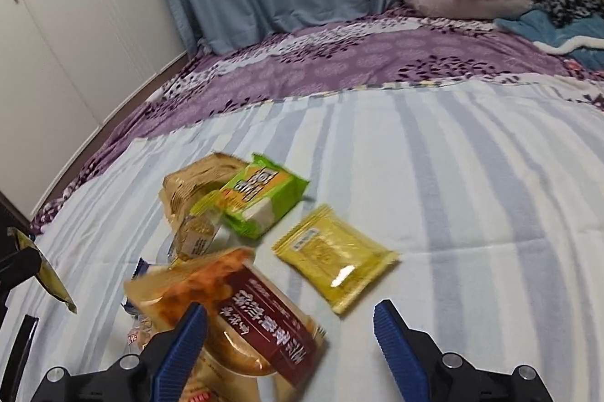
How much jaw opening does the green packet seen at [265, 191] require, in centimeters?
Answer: approximately 6.7 cm
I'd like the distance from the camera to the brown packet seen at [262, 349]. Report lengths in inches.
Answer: approximately 4.7 in
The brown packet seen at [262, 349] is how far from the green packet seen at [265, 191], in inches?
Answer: approximately 5.5 in
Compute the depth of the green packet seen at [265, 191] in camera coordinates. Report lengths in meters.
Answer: approximately 0.227 m
